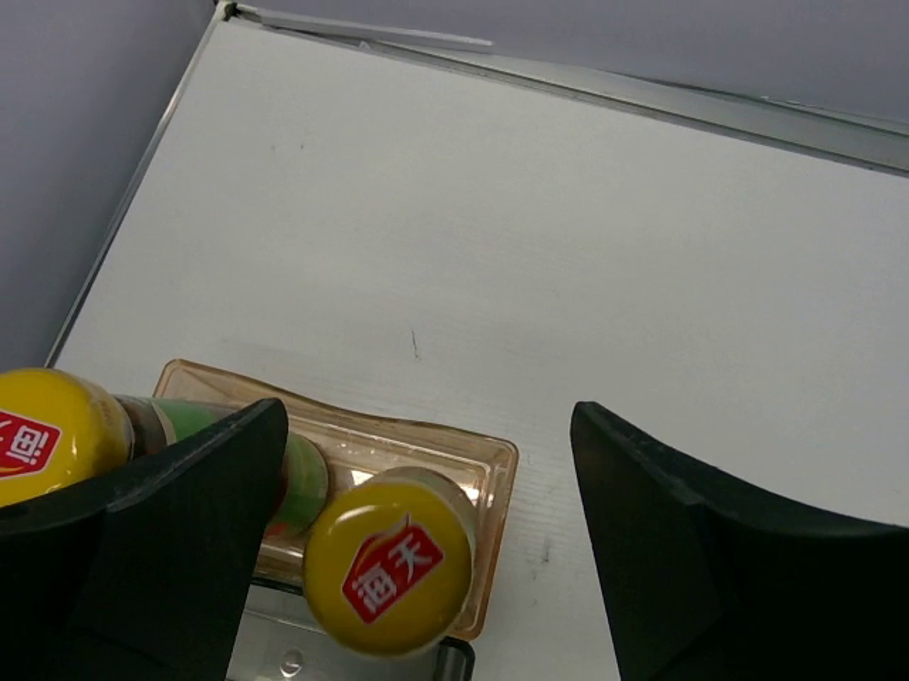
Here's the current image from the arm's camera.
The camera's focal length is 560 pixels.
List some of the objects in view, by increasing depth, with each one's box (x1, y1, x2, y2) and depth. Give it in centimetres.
yellow lidded can: [0, 369, 132, 506]; 10.9 cm
clear plastic tray: [155, 360, 518, 640]; 25.9 cm

